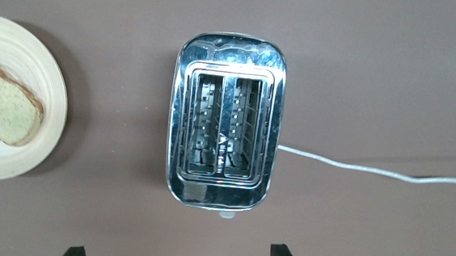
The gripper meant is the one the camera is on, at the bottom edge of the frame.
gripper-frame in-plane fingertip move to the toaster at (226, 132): 5 cm to the right / 4 cm up.
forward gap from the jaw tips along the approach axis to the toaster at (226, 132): 27 cm.
